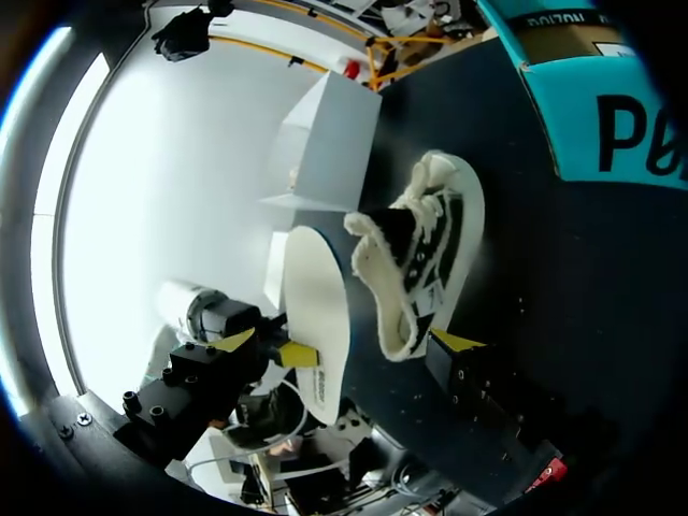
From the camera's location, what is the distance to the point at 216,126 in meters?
1.240

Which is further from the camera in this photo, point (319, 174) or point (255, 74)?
point (255, 74)

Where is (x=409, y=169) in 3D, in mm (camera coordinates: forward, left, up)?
(344, -105, 140)

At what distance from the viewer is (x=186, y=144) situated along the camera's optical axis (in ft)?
3.795

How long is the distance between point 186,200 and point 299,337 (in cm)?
151.6

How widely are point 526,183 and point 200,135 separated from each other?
68.91 inches

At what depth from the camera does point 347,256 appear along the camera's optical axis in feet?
1.519

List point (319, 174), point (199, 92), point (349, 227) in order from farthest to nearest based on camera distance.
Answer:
point (199, 92), point (319, 174), point (349, 227)

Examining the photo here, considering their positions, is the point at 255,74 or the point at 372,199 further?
the point at 255,74

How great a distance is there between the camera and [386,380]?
0.315 meters

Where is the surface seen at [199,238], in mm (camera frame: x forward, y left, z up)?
(1334, 999, 116)

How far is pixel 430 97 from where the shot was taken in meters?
0.308

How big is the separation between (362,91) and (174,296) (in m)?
0.549

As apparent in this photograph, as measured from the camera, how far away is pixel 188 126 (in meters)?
1.128

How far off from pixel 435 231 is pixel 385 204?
0.189 metres

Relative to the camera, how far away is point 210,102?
1162mm

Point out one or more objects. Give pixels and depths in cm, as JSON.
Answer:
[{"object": "upright insole", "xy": [317, 312], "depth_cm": 20.1}, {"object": "shoe", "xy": [425, 259], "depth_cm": 20.8}, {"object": "shoebox", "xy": [324, 141], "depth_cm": 39.0}]

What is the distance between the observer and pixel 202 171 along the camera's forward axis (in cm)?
126.4
